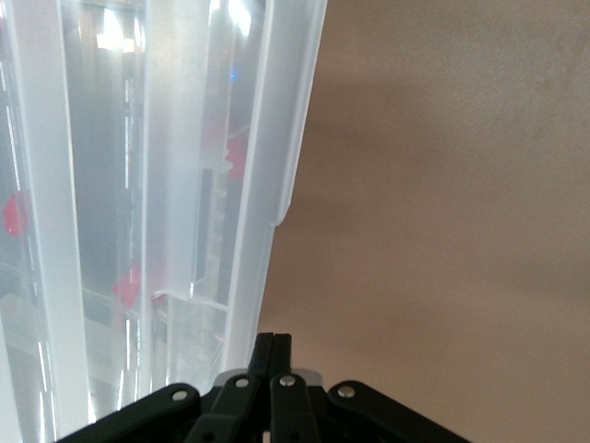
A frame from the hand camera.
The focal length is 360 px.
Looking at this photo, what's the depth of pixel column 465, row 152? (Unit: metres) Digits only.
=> 0.271
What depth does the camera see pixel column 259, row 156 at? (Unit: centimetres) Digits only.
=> 18.0
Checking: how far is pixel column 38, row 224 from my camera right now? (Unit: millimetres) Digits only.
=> 235
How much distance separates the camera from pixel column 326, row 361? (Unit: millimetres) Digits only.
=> 372
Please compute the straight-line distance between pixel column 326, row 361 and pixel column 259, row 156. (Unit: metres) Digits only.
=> 0.266
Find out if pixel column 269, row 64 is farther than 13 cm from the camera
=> yes
